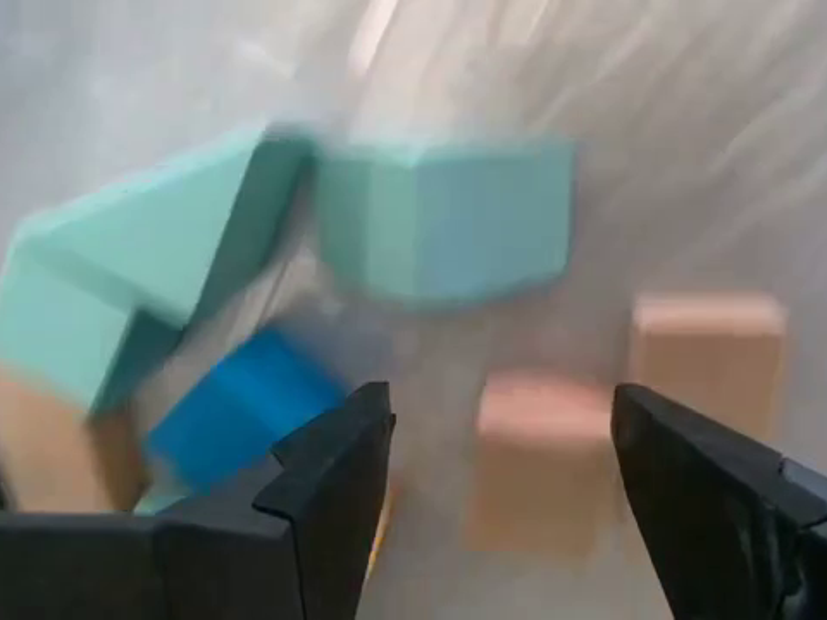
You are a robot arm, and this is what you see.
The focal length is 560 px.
Consider two statements: the light blue block at column 443, row 214 is to the right of the tan block at column 708, row 336, and the light blue block at column 443, row 214 is to the left of the tan block at column 708, row 336. Which statement holds, the first claim or the second claim?
(A) the first claim
(B) the second claim
Answer: (B)
If the tan block at column 708, row 336 is dragged toward the light blue block at column 443, row 214, which side of the tan block at column 708, row 336 leads, right or left?
(A) right
(B) left
Answer: (B)
With y pointing up, when moving the mouse from the tan block at column 708, row 336 to the light blue block at column 443, row 214, is the vertical offset negative or positive?
(A) positive
(B) negative
Answer: (A)
If a waterline drawn on the image rose steadily from its bottom edge, which of the tan block at column 708, row 336 or the light blue block at column 443, row 214 would it reach first?
(A) the tan block
(B) the light blue block
Answer: (A)
